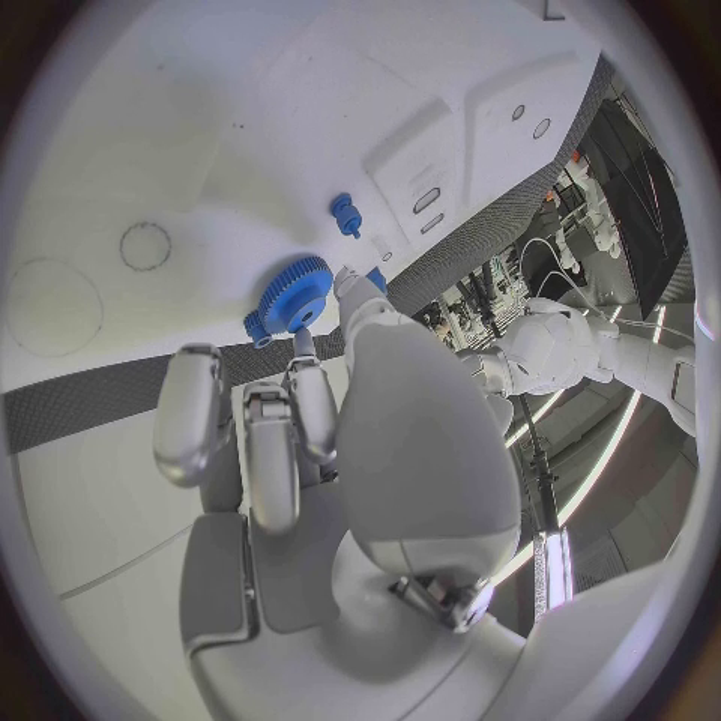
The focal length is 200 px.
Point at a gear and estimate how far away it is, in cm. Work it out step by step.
Location: (289, 295)
Opposite edges: (264, 328), (327, 266)
Size in the image = sqrt((327 - 264)^2 + (328 - 266)^2) = 88 px
Physical size ≈ 6.1 cm
Distance from the camera = focal length * physical size / size in the image = 200 * 6.1 / 88 = 13.9 cm
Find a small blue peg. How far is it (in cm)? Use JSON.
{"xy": [347, 215], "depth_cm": 10.4}
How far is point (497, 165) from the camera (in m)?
0.119
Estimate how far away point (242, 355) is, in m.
0.229
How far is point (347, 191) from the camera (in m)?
0.103
